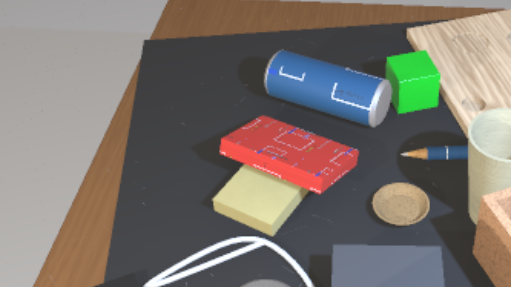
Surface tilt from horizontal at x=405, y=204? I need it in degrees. Approx. 1 degree
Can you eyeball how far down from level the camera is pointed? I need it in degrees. Approx. 43 degrees
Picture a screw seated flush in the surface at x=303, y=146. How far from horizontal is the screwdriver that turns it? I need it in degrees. Approx. 71 degrees
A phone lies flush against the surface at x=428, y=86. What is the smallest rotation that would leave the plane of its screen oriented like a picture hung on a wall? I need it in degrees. Approx. 0 degrees
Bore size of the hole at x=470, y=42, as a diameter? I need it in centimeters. Approx. 4.2cm
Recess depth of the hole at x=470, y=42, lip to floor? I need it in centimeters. Approx. 0.3cm
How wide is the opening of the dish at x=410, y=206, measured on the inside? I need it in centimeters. Approx. 5.0cm
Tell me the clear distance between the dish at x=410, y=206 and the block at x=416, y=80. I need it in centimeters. Approx. 11.4cm
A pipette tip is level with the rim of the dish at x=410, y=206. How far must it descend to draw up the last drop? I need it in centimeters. Approx. 0.8cm
